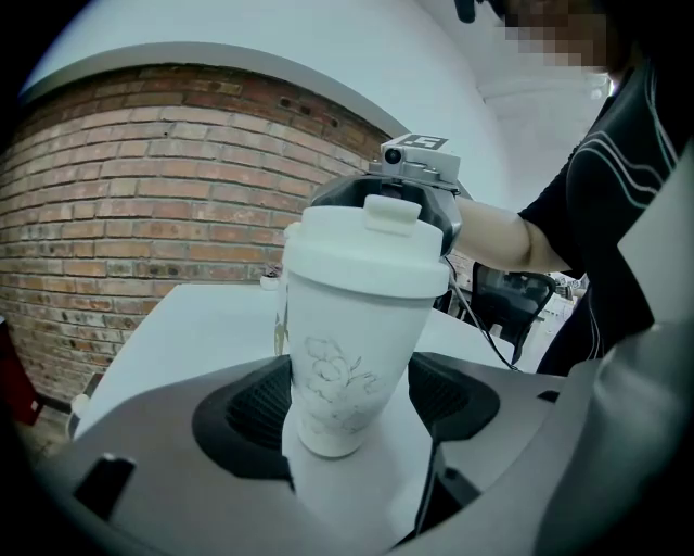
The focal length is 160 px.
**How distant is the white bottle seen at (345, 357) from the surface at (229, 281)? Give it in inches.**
20.9

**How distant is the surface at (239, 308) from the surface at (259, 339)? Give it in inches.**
5.0

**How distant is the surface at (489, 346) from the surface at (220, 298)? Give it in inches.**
27.3

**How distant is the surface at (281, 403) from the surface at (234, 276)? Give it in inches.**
19.7

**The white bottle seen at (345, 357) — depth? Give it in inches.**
2.3

